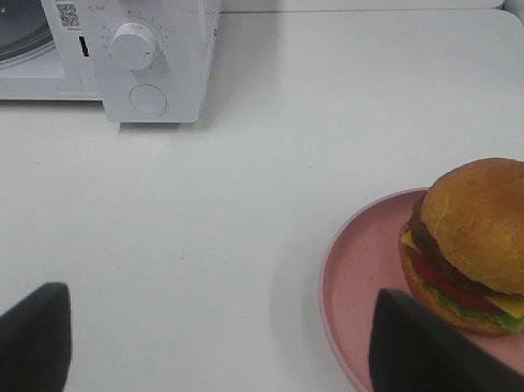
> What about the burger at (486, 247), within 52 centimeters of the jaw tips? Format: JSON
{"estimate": true}
